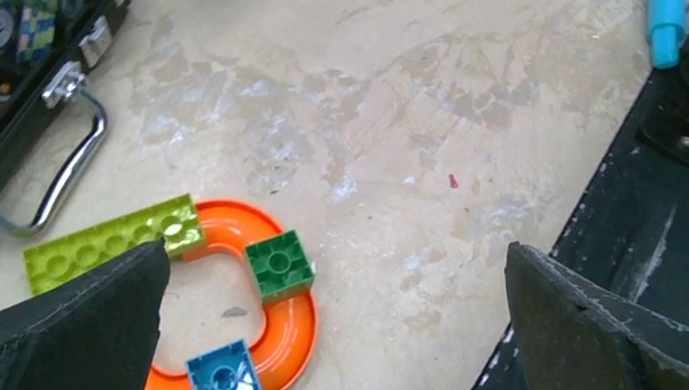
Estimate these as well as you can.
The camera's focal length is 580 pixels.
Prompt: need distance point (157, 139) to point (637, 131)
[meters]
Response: The distance is about 0.373 m.

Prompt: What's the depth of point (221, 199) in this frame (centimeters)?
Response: The camera is 37.0 cm from point (221, 199).

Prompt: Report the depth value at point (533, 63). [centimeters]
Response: 48.0 cm.

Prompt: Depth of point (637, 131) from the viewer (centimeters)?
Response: Roughly 45.7 cm.

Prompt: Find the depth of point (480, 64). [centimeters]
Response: Roughly 47.1 cm.

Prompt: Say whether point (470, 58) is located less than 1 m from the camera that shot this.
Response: yes

